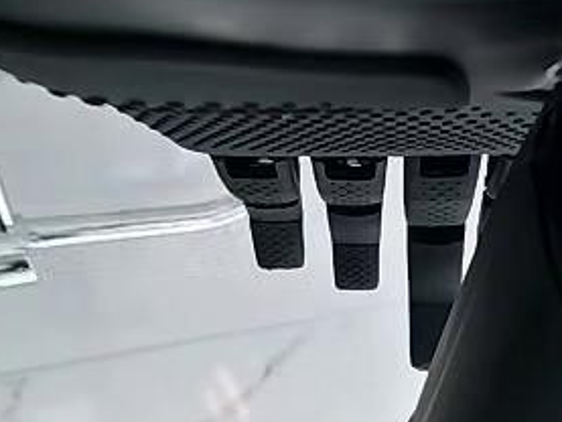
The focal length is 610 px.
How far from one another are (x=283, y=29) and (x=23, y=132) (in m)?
0.524

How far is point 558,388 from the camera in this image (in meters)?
0.066

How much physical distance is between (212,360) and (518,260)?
60.2 centimetres

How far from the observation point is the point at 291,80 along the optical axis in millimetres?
71

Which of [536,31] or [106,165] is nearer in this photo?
[536,31]

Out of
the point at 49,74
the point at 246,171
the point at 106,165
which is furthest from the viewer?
the point at 106,165

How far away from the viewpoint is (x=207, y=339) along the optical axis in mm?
636

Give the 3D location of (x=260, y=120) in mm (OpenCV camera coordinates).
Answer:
(-3, -13, 94)

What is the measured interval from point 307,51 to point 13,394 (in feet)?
1.969

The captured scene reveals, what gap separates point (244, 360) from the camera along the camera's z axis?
25.73 inches

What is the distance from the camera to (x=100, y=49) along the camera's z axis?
7.2 centimetres

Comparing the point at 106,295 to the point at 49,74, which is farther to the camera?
the point at 106,295

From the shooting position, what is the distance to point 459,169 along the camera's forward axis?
0.407 ft

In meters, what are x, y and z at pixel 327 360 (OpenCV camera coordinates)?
(0.052, 0.169, 0.686)

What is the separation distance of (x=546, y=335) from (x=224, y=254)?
1.849ft

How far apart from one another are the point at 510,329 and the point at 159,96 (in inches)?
1.98

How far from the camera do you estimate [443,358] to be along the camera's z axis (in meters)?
0.079

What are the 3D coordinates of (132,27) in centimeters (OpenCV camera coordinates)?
(-1.4, -1.8, 6.8)

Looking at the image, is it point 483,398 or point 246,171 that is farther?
point 246,171

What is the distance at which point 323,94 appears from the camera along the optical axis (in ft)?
0.239

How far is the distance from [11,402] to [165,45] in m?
0.596

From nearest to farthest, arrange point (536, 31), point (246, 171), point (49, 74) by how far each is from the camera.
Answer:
1. point (536, 31)
2. point (49, 74)
3. point (246, 171)

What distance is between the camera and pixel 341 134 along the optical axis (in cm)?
9.4
